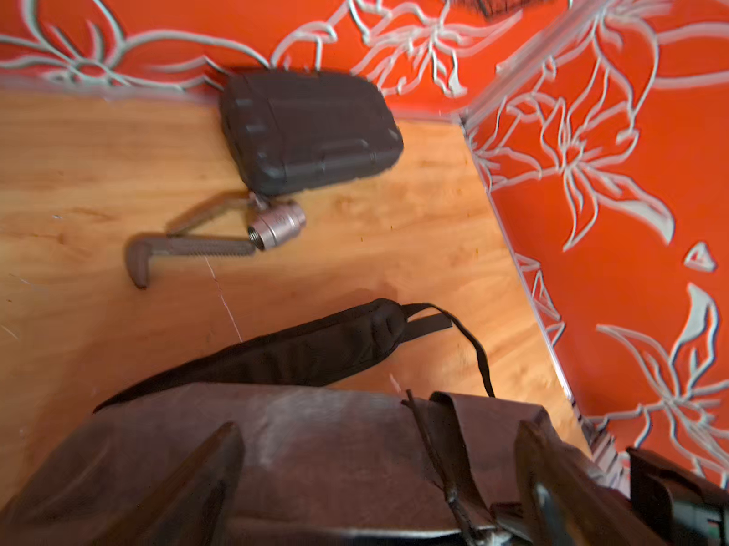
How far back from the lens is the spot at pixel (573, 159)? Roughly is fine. 59 centimeters, roughly.
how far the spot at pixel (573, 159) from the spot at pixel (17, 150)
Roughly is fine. I'd say 81 centimeters.
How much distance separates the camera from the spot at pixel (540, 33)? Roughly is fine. The spot at pixel (540, 33) sits about 56 centimeters away.
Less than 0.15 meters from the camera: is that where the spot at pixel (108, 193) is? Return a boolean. False
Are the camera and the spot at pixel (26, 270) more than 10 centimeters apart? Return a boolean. True
